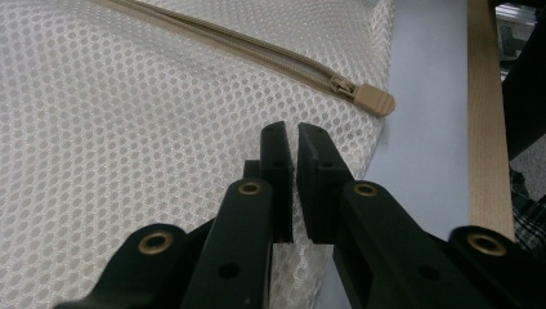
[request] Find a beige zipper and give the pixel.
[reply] (258, 54)
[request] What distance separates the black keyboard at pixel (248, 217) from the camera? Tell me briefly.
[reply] I don't see any black keyboard in this image.
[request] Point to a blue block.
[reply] This photo doesn't show any blue block.
